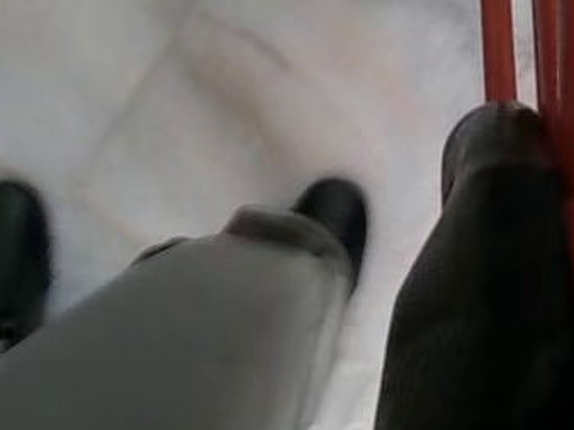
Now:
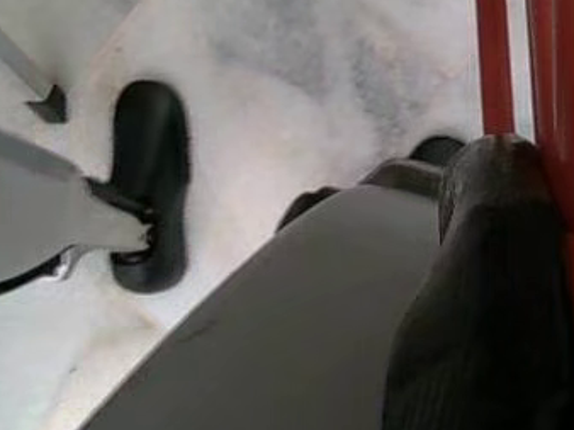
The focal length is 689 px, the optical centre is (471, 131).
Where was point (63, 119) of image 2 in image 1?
out of view
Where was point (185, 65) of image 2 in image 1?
out of view
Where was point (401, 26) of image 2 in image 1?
out of view
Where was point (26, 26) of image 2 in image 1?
out of view
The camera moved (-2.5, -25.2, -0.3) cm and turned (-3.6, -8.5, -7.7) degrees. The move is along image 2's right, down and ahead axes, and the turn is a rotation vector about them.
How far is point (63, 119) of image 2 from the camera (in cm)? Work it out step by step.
Match in image 1: out of view, so can't triangulate
Depth by eye ≈ 64.4 cm
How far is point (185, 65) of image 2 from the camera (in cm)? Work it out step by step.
Match in image 1: out of view, so can't triangulate
Depth by eye ≈ 64.2 cm
